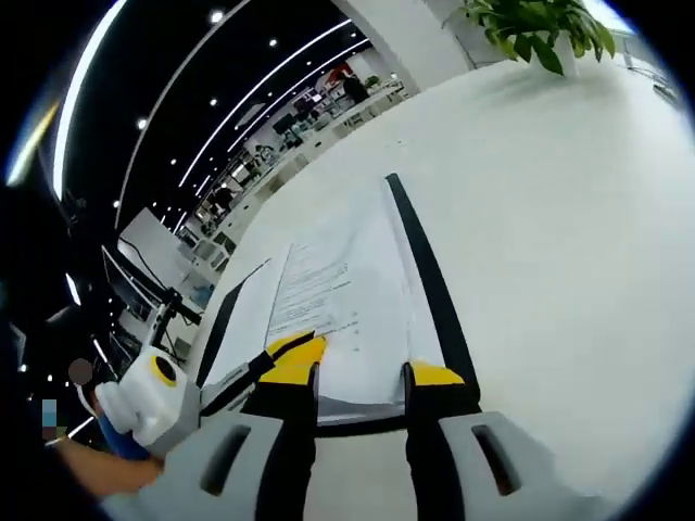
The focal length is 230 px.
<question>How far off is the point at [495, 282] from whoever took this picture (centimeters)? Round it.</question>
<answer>13 centimeters</answer>
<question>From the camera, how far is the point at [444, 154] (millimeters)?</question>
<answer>276 millimeters</answer>
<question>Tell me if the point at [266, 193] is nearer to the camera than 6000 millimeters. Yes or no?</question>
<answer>yes</answer>
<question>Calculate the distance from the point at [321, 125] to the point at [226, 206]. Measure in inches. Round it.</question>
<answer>108 inches</answer>
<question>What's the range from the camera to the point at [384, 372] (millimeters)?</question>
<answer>128 millimeters</answer>
